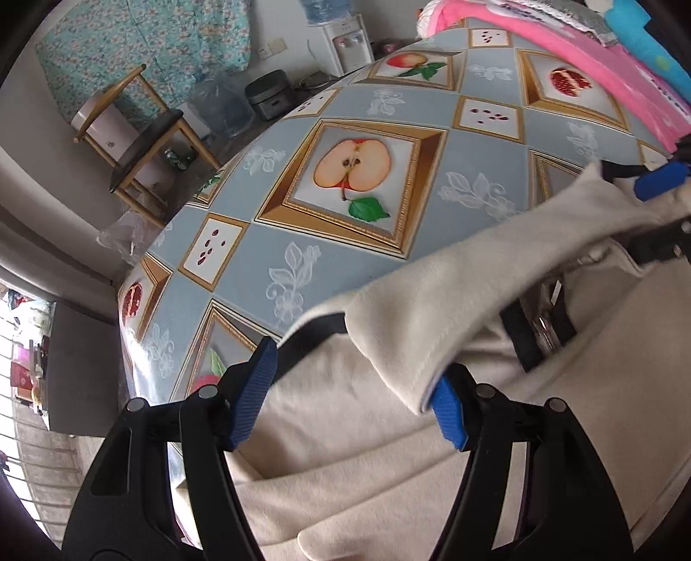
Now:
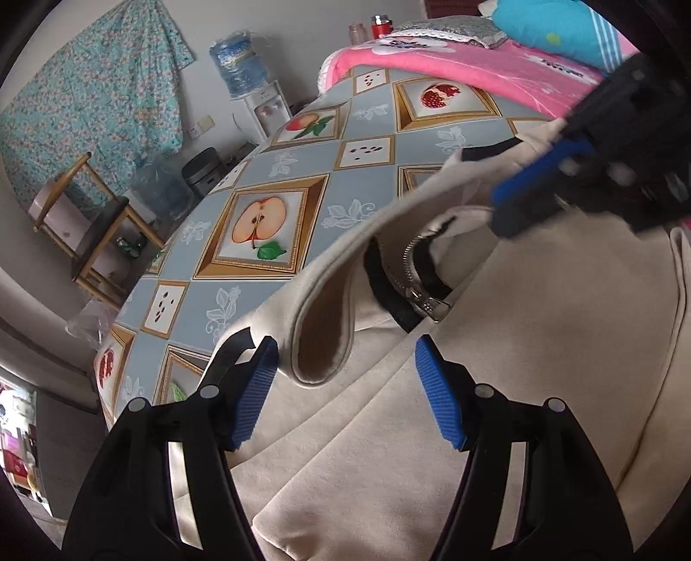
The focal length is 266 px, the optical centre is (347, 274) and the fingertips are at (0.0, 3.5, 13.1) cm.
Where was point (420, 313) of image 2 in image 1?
[542, 350]
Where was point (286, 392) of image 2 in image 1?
[368, 406]
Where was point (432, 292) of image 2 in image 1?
[556, 327]
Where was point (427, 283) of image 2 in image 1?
[554, 315]
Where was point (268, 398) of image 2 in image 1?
[339, 406]
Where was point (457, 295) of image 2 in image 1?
[587, 340]
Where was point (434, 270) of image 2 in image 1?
[563, 298]
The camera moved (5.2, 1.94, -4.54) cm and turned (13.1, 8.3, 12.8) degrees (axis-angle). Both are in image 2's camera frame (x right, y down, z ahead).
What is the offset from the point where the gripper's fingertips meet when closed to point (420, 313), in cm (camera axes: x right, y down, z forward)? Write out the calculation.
In image 1: (542, 350)
Lens distortion: too large to triangulate
Estimated depth ~ 15.8 cm
Right of the camera ~ 4.5 cm
Down from the camera ~ 2.4 cm
From the fingertips = (right, down, depth) - fingertips = (4.5, 2.4, 15.8) - (0.0, 3.5, 13.1) = (4.5, -1.1, 2.7) cm
Between the fingers? no
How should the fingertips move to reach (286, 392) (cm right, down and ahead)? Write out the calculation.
In image 1: (368, 406)
Lens distortion: small
Corrected for the turn = (368, 406) rotated by (-13.1, -8.3, -12.8) degrees = (370, 486)
Shift in y = 486 - 392 = 94 px
Pixels from centre = 486 - 274 = 212 px
Depth = (focal length * move down - pixels from centre * move ahead) / shift = (266 * 1.94 - 212 * (-4.54)) / 94 = (516.04 - (-962.48)) / 94 = 1478.52 / 94 = 15.7 cm
Right of the camera ~ -4.0 cm
Down from the camera ~ 7.6 cm
From the fingertips = (right, down, depth) - fingertips = (-4.0, 7.6, 15.7) - (0.0, 3.5, 13.1) = (-4.0, 4.1, 2.6) cm
Between the fingers? no
